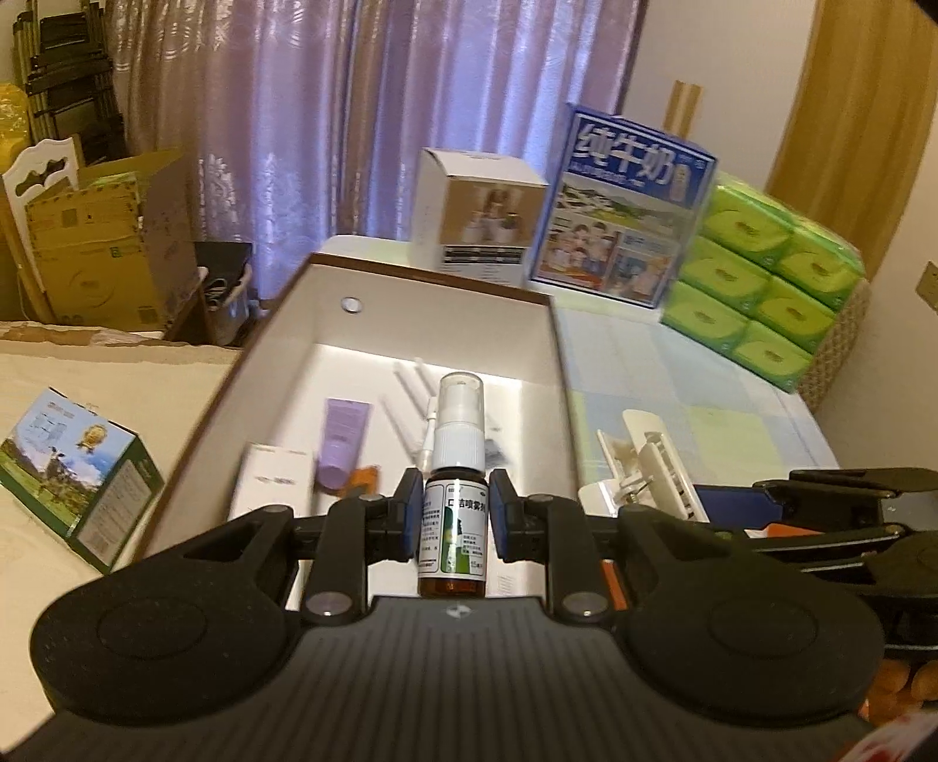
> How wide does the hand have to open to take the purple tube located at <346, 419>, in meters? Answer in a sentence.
The estimated width of the purple tube located at <346, 419> is 0.035 meters.
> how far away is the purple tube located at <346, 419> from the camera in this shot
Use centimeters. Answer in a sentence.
Relative to the camera, the purple tube located at <346, 419> sits at a depth of 39.1 centimeters.
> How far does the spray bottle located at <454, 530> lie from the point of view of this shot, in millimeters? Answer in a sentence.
From the viewpoint of this photo, the spray bottle located at <454, 530> is 129 millimeters away.
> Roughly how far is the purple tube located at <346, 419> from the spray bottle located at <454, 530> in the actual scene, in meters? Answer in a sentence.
distance from the purple tube located at <346, 419> to the spray bottle located at <454, 530> is roughly 0.281 meters
